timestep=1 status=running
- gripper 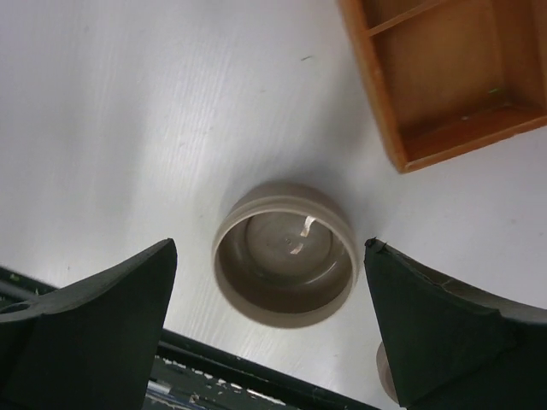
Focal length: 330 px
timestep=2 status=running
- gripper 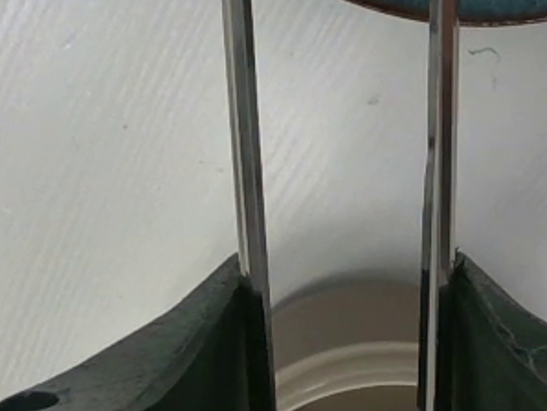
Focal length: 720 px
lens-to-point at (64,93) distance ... 23.7 cm
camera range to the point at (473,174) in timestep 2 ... 25.1 cm
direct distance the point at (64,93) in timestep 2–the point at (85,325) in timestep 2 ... 10.0 cm
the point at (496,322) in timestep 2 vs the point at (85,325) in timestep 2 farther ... the point at (85,325) in timestep 2
